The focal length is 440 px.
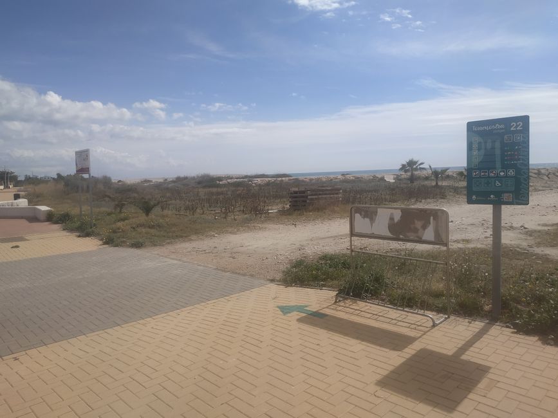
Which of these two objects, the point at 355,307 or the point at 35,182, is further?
the point at 35,182

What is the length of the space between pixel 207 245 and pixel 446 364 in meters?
9.36

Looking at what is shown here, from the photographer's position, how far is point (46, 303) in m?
7.10

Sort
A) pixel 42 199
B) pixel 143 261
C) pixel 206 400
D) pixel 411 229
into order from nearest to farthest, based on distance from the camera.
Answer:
pixel 206 400 < pixel 411 229 < pixel 143 261 < pixel 42 199

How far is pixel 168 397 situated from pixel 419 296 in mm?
3838

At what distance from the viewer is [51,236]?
612 inches

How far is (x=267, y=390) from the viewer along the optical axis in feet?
12.7

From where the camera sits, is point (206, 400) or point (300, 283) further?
point (300, 283)

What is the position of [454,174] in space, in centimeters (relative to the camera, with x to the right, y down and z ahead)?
(2670, -523, 6650)

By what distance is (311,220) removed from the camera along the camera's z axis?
18875mm

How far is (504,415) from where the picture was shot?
334 centimetres

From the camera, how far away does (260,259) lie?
10.4 meters

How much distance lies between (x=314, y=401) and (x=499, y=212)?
10.4ft

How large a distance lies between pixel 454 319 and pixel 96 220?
15587mm

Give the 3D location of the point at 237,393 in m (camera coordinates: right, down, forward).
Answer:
(-0.36, 1.62, 3.82)

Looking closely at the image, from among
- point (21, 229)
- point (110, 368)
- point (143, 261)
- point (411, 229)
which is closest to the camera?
point (110, 368)

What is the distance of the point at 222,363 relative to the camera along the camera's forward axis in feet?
14.6

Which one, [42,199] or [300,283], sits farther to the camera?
[42,199]

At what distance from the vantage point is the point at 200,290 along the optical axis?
754 centimetres

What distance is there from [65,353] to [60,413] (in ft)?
4.76

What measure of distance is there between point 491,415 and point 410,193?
96.4ft

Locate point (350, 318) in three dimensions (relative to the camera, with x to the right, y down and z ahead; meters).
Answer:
(0.94, 1.44, 5.74)

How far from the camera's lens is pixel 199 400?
12.2 ft
